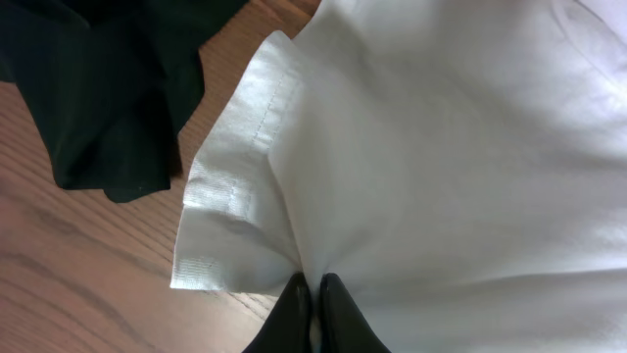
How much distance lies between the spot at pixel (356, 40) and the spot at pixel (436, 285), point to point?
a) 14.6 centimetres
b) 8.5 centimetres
a
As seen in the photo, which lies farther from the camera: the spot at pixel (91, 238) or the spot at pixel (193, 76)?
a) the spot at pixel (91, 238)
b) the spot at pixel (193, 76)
a
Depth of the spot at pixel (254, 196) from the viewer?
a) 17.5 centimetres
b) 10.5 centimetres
a
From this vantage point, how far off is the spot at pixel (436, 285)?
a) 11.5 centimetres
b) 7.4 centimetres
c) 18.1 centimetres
c
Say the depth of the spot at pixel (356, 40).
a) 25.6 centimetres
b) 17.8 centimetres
b
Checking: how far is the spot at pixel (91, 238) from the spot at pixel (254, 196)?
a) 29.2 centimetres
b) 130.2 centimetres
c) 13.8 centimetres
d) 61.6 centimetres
c
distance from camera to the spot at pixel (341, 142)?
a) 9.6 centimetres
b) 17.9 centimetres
b
